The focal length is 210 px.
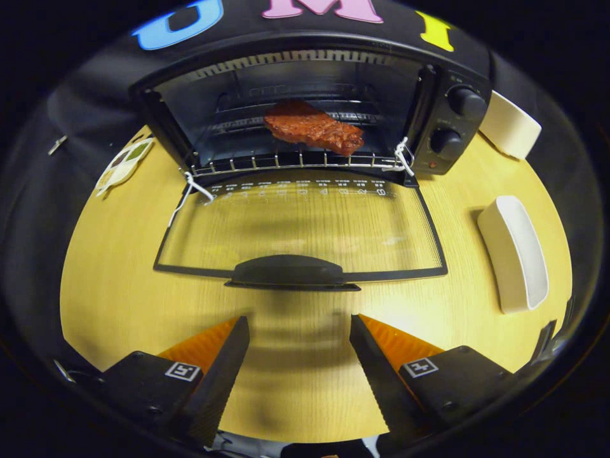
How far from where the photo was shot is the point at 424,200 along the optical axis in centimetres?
20.7

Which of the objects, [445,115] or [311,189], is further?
[311,189]

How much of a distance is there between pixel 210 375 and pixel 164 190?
0.961 ft

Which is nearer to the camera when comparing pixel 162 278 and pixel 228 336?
pixel 228 336

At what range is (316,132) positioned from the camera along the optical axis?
160mm

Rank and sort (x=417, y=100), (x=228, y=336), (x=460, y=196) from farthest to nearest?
1. (x=460, y=196)
2. (x=417, y=100)
3. (x=228, y=336)

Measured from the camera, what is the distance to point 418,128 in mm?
156

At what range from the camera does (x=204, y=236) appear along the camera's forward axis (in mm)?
219

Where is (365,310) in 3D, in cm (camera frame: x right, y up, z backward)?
(5.5, -8.2, -16.7)

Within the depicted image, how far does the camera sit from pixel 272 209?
0.224 m

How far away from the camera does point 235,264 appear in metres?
0.197

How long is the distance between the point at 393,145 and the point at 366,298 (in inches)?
7.43

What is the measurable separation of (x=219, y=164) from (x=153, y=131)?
9.1cm

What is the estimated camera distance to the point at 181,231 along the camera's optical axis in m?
0.224

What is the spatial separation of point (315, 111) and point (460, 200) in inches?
8.56

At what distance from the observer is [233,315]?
0.174m

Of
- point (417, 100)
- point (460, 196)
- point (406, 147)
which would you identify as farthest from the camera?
point (460, 196)

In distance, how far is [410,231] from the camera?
0.195 metres

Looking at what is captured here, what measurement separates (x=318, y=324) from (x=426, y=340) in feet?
0.355

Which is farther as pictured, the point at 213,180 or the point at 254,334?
the point at 213,180

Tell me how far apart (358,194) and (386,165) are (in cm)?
4.9

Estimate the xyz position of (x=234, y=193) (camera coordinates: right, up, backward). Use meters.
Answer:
(-0.084, 0.050, -0.238)

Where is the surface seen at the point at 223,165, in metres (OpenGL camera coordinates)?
(-0.089, 0.083, -0.210)
